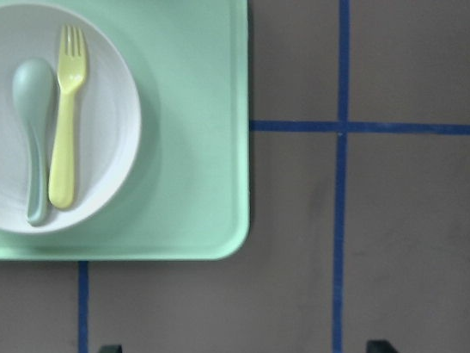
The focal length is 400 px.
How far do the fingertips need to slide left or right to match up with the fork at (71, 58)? left by 14.2 centimeters
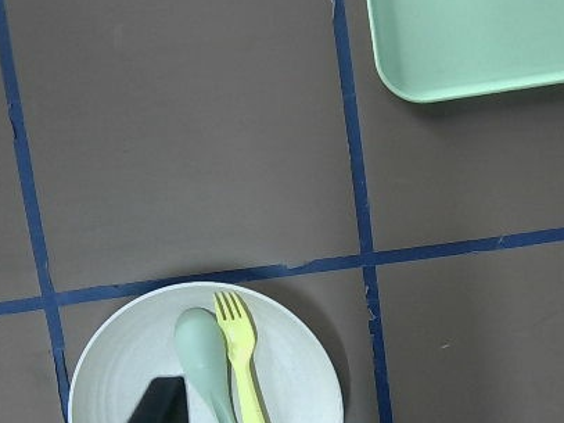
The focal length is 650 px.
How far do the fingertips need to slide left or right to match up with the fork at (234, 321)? left by 9.2 centimeters
